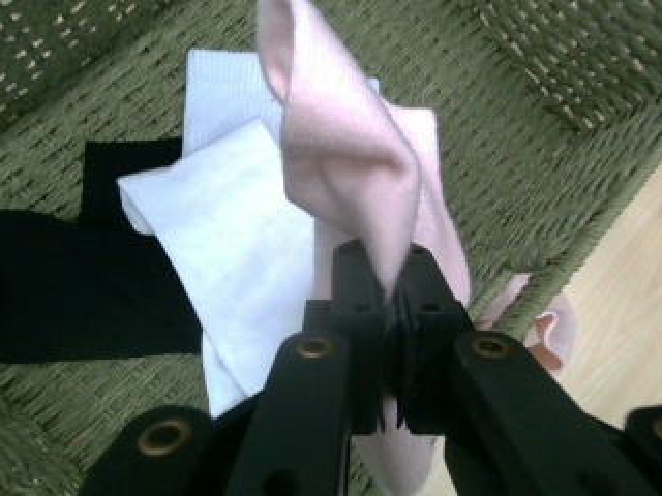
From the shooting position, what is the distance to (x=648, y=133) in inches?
8.55

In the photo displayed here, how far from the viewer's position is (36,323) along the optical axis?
0.764ft

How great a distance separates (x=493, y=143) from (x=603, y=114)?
0.229 feet

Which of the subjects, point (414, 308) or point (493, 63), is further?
point (493, 63)

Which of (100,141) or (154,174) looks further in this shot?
(100,141)

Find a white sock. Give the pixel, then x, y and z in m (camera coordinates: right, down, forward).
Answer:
(228, 249), at (-0.054, 0.001, 0.239)

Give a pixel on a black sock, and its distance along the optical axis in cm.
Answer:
(42, 288), 23.2 cm

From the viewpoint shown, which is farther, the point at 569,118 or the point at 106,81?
the point at 569,118

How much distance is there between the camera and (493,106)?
31.0 centimetres

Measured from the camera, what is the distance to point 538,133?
31.5cm

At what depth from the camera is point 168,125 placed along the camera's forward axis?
266 millimetres

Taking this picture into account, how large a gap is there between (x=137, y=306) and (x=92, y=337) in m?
0.028

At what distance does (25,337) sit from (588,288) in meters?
0.353

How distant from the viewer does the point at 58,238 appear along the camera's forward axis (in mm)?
229

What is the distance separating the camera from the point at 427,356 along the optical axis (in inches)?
3.16

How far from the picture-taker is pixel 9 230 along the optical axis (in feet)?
0.743

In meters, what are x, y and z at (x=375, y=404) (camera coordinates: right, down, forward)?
(0.008, 0.029, 0.083)

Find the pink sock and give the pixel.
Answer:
[352,164]

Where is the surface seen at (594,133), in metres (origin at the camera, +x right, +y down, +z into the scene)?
(0.174, -0.076, 0.293)

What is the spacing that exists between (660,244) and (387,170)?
336mm
